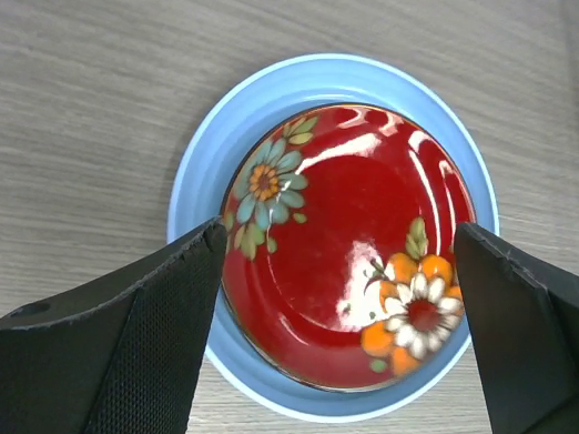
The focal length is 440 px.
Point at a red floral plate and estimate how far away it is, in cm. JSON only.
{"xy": [344, 207], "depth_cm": 24.5}
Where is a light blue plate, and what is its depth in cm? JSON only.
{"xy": [300, 84], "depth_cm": 24.7}
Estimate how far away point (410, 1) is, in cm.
31.6
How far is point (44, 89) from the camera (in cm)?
20.7
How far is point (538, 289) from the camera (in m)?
0.088
